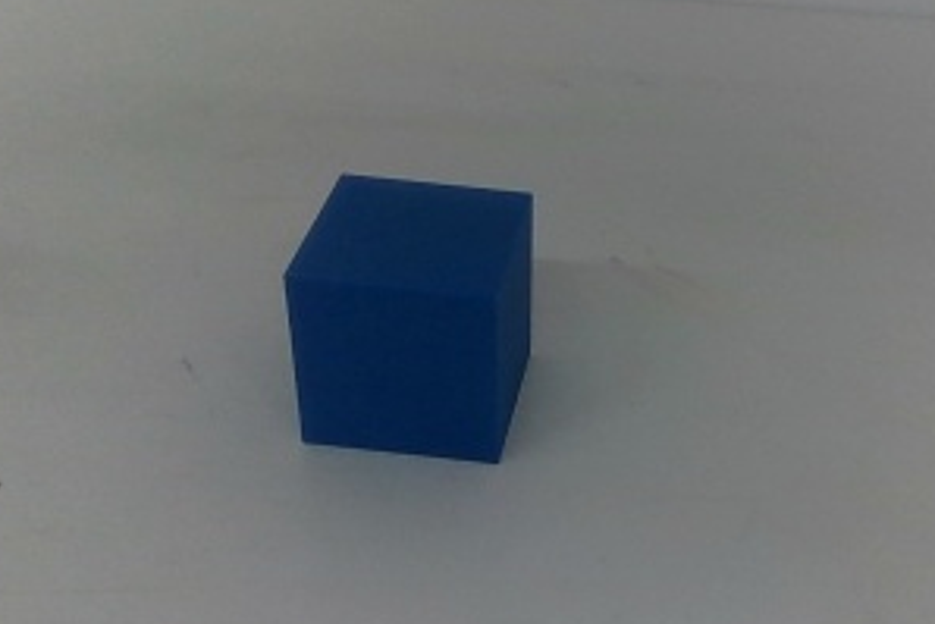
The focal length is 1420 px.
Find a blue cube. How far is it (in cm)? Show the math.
Position in the image: (412, 318)
Opposite edges: (392, 453), (420, 181)
Size in pixels = sqrt((420 - 392)**2 + (453 - 181)**2) = 273 px
Physical size ~ 7.2 cm
Depth = focal length * physical size / size in pixels = 1420 * 7.2 / 273 = 37.5 cm
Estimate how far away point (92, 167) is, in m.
0.475
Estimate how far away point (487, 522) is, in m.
0.352
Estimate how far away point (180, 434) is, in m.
0.369
